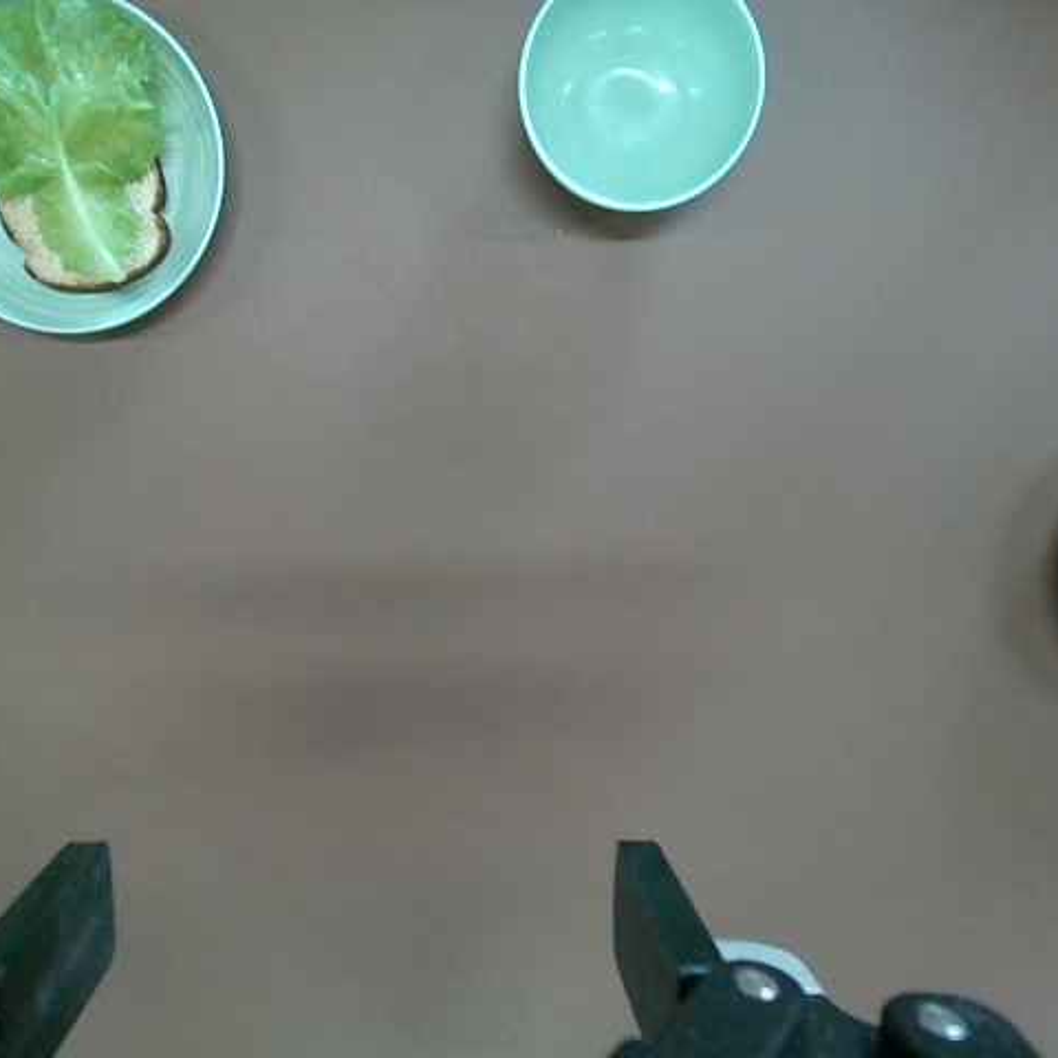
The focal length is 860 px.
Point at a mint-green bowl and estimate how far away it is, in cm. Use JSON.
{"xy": [640, 89], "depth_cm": 50.3}
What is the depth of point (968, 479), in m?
0.55
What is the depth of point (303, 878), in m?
0.61
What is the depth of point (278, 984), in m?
0.62
